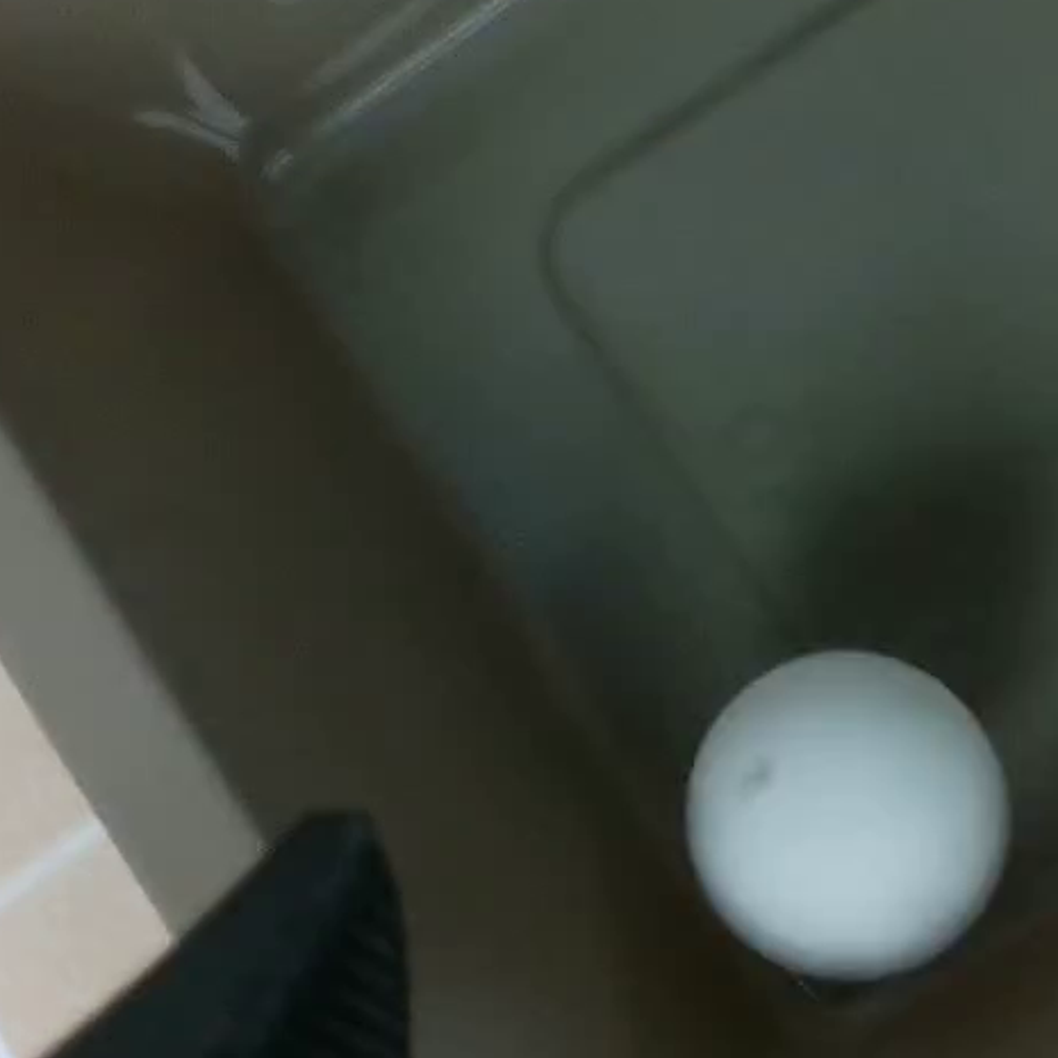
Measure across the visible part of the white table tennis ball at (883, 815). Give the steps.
Physical size ~ 4.3 cm
Edge pixels: (688, 815), (1006, 815)
Size in the image = 1006 - 688 = 318 px
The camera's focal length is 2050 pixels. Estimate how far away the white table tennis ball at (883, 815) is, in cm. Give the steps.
Depth = focal length * physical size / size in the image = 2050 * 4.3 / 318 = 27.7 cm
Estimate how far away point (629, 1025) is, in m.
0.262
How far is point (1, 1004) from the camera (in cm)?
31.9
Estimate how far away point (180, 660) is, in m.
0.231
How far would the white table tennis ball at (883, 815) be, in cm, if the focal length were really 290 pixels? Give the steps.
Depth = focal length * physical size / size in the image = 290 * 4.3 / 318 = 3.9 cm
